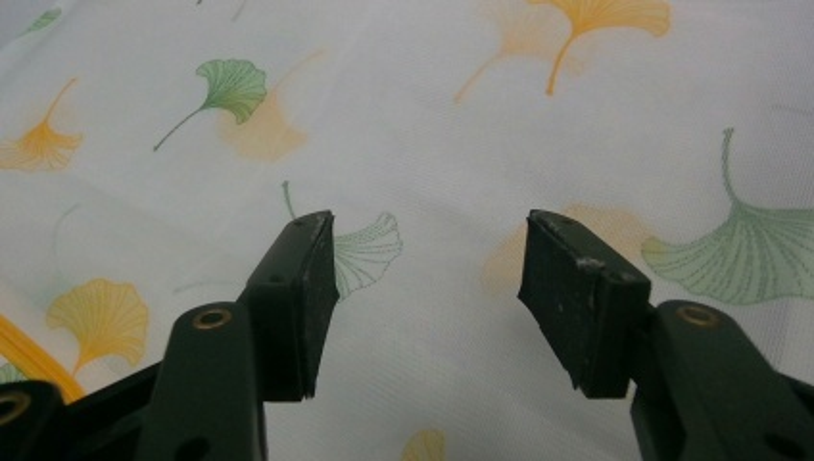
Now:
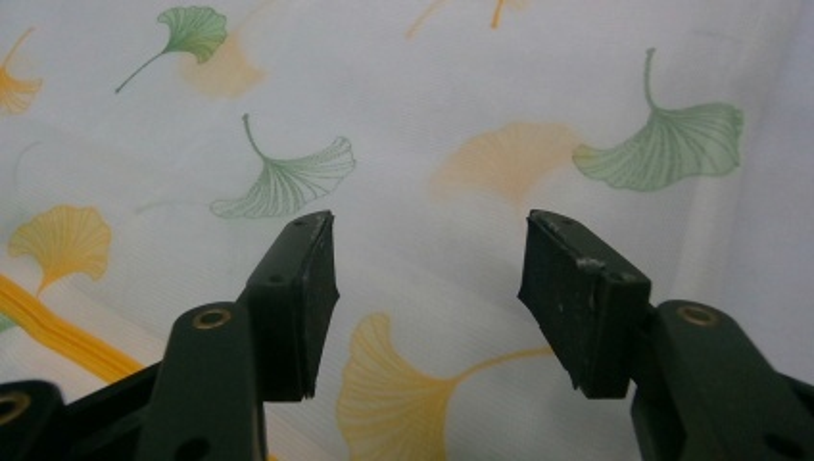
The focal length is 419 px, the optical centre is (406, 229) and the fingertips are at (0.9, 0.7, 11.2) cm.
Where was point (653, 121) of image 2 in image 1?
[736, 217]
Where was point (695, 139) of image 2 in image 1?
[792, 250]
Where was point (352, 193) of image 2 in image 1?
[398, 276]
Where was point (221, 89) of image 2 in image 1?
[261, 152]
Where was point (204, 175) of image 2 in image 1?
[243, 249]
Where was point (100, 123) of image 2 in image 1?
[138, 185]
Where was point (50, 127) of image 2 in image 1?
[90, 187]
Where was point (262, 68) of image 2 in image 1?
[303, 130]
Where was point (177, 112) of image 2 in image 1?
[215, 176]
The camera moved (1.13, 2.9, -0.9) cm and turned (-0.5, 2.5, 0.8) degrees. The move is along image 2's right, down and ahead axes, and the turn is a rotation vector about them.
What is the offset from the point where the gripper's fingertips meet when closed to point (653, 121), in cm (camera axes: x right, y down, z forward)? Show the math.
Same point in image 1: (736, 217)
Lens distortion: small
Corrected for the turn = (736, 217) rotated by (0.5, -2.5, -0.8) degrees = (707, 209)
Disparity in y = 209 - 121 = 88 px
Pixels from centre = 209 - 229 = -20 px
Depth = (focal length * move down - pixels from centre * move ahead) / disparity = (419 * 2.9 - (-20) * (-0.9)) / 88 = (1215.1 - 18) / 88 = 1197.1 / 88 = 13.6 cm
Right of the camera = (x - centre x) * depth / focal length = (653 - 406) * 13.6 / 419 = 8.0 cm
Down from the camera = (y - centre y) * depth / focal length = (121 - 229) * 13.6 / 419 = -3.5 cm
Offset = (right, down, depth) - fingertips = (8.0, -3.5, 13.6) - (0.9, 0.7, 11.2) = (7.1, -4.2, 2.4) cm
Is that point where the fingertips would close? no
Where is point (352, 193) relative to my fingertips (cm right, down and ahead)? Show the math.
Same point in image 1: (398, 276)
Lens distortion: small
Corrected for the turn = (398, 276) rotated by (0.5, -2.5, -0.8) degrees = (380, 273)
Disparity in y = 273 - 193 = 80 px
Pixels from centre = 273 - 229 = 44 px
Depth = (focal length * move down - pixels from centre * move ahead) / disparity = (419 * 2.9 - 44 * (-0.9)) / 80 = (1215.1 - (-39.6)) / 80 = 1254.7 / 80 = 15.7 cm
Right of the camera = (x - centre x) * depth / focal length = (352 - 406) * 15.7 / 419 = -2.0 cm
Down from the camera = (y - centre y) * depth / focal length = (193 - 229) * 15.7 / 419 = -1.3 cm
Offset = (right, down, depth) - fingertips = (-2.0, -1.3, 15.7) - (0.9, 0.7, 11.2) = (-2.9, -2.0, 4.5) cm
Is that point where the fingertips would close? no
